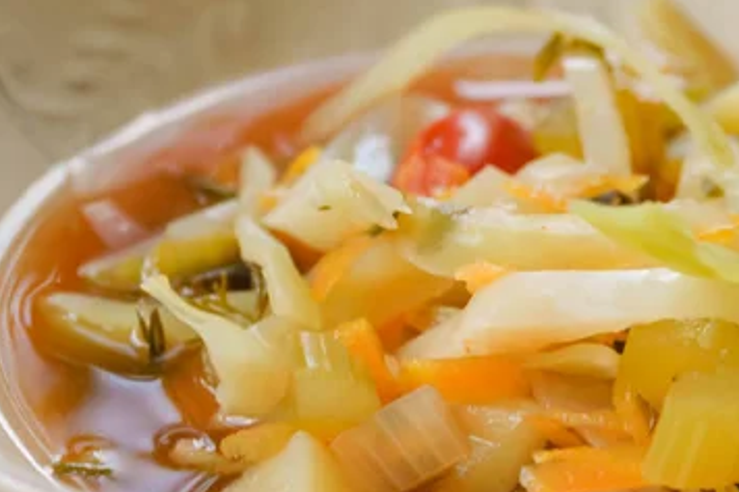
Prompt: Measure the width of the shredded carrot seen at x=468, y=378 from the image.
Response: 0.6 cm

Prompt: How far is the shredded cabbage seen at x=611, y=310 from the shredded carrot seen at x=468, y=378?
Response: 2.1 cm

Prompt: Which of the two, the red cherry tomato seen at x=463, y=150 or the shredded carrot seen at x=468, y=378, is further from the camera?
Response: the red cherry tomato

